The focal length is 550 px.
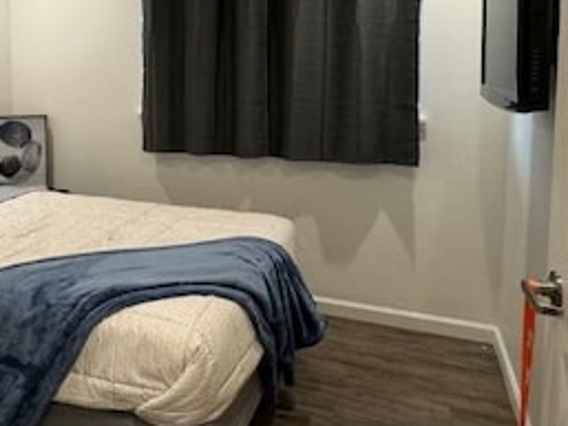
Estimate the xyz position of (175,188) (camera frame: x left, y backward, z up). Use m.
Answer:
(0.73, -3.67, 0.17)

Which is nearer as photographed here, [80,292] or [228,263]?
[80,292]

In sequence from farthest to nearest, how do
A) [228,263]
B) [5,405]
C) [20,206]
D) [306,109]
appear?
[306,109] → [20,206] → [228,263] → [5,405]

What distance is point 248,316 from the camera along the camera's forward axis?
196 centimetres

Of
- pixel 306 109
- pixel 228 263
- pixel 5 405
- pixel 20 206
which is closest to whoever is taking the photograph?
pixel 5 405

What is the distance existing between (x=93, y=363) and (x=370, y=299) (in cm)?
218

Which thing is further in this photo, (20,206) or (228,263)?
(20,206)

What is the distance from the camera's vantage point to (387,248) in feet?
11.5

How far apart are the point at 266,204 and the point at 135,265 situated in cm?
161

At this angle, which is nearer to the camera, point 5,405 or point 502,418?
point 5,405

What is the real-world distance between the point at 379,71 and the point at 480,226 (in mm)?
957

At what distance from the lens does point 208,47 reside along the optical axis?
130 inches

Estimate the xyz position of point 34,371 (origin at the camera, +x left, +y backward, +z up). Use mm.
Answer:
(758, -1641, -482)

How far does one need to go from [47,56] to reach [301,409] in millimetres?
2768

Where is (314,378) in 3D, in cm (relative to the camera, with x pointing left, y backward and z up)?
(-9, -292, -74)

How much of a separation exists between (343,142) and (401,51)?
0.57 metres

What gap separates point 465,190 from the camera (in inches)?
132

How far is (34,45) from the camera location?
363 cm

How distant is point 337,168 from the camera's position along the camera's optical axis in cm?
345

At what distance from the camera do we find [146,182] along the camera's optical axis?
146 inches

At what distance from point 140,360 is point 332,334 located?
1.88 metres

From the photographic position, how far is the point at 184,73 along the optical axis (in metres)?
3.40

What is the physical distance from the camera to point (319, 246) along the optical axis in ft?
11.7
